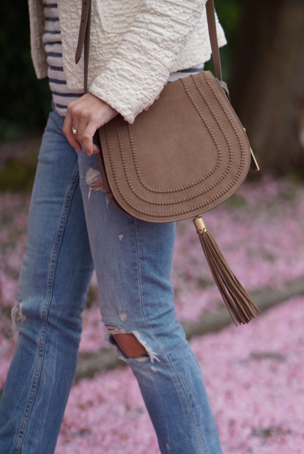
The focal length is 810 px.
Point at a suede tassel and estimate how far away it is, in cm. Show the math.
Position in the image: (226, 278)
Opposite edges: (195, 218), (247, 322)
Apparent span = sqrt((247 - 195)^2 + (322 - 218)^2) = 116 px
Real span: about 18.0 cm
Depth = focal length * real span / apparent span = 810 * 18.0 / 116 = 125.7 cm
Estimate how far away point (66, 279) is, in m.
1.409
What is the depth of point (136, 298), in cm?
127.3
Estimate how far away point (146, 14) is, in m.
1.193
